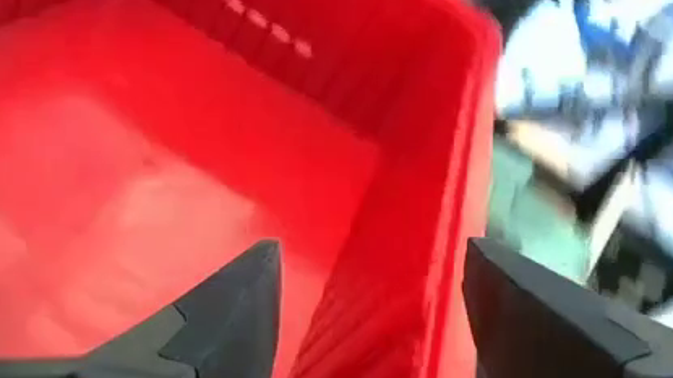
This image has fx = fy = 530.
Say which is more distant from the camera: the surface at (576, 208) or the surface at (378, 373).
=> the surface at (576, 208)
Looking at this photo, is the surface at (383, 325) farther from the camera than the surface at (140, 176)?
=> no
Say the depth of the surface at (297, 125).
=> 0.612 metres
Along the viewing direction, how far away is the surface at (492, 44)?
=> 0.519 metres
